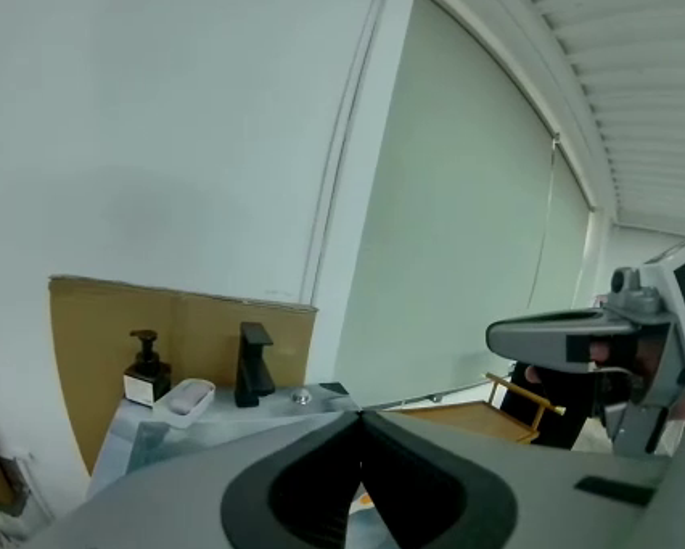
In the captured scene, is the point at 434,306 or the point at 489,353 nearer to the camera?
the point at 434,306

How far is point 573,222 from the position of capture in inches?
77.16

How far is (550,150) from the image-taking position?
149.0 cm

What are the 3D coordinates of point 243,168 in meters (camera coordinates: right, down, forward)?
(-0.216, -0.235, 0.497)

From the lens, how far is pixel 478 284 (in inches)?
46.73

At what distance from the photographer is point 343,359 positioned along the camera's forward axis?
856 millimetres

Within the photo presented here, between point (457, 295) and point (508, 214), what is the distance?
2.070 feet

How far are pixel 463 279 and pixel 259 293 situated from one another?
0.972 meters

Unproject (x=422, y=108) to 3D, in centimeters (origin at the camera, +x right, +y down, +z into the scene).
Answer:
(30.6, -66.2, 84.1)

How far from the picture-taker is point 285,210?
0.553m

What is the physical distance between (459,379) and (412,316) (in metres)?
0.666

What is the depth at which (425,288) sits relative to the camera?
0.995 meters

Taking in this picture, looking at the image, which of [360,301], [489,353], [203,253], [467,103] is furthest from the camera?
[489,353]

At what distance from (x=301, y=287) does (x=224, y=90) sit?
490mm

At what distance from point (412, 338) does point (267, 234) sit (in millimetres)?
765

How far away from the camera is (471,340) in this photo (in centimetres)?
125.8

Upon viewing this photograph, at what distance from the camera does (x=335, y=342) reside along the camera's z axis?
636 mm

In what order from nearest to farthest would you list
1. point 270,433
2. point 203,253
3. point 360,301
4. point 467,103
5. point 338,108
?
1. point 270,433
2. point 203,253
3. point 338,108
4. point 360,301
5. point 467,103

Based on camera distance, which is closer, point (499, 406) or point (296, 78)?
point (296, 78)

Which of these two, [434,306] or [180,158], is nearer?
[180,158]

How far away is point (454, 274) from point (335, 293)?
0.711 metres

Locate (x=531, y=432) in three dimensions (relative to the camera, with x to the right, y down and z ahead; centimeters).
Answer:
(70.4, 57.9, 64.8)

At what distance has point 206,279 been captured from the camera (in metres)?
0.493
